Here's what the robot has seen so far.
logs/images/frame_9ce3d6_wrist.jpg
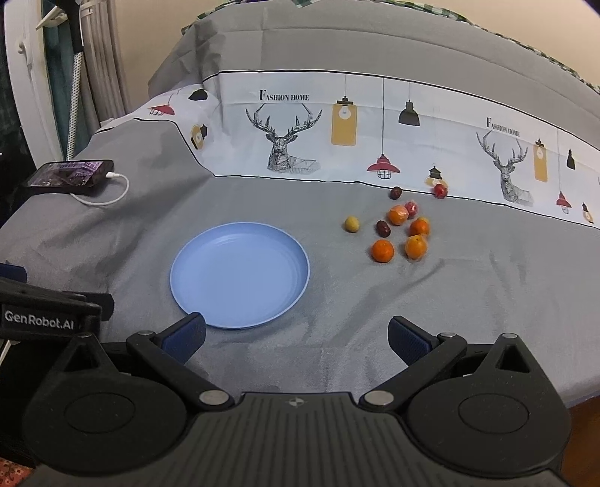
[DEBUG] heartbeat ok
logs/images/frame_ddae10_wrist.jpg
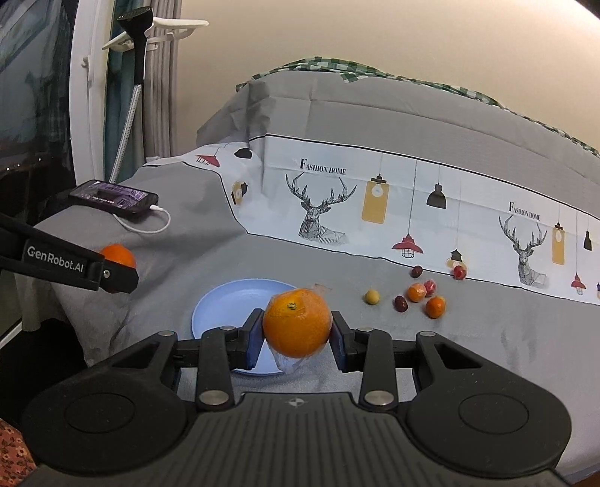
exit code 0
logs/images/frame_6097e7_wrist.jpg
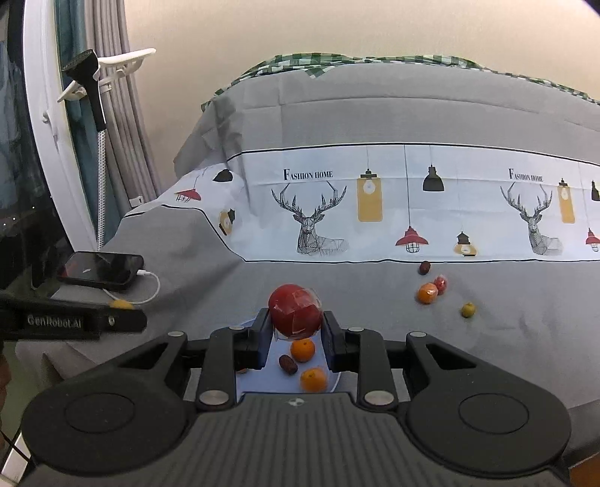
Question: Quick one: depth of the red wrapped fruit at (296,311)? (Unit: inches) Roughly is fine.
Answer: Approximately 5 inches

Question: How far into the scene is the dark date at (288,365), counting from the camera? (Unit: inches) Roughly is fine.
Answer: Approximately 15 inches

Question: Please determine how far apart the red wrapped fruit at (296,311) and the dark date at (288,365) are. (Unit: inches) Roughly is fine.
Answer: Approximately 11 inches

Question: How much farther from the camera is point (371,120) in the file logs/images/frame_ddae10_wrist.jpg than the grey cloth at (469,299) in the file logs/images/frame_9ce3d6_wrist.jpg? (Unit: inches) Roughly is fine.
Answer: 13 inches

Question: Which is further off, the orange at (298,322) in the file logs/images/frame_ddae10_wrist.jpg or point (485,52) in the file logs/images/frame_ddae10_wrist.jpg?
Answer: Point (485,52) in the file logs/images/frame_ddae10_wrist.jpg

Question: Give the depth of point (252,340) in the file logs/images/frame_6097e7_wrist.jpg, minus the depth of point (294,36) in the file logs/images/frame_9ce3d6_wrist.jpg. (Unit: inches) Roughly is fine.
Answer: -18 inches

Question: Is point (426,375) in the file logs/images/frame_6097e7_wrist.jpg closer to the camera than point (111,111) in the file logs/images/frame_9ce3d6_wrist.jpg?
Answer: Yes

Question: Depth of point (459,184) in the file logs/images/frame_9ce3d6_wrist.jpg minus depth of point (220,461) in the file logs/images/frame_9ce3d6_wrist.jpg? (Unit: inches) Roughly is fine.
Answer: Approximately 23 inches

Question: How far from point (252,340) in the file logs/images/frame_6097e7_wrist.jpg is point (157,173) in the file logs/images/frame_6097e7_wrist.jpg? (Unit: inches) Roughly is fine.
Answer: Approximately 47 inches

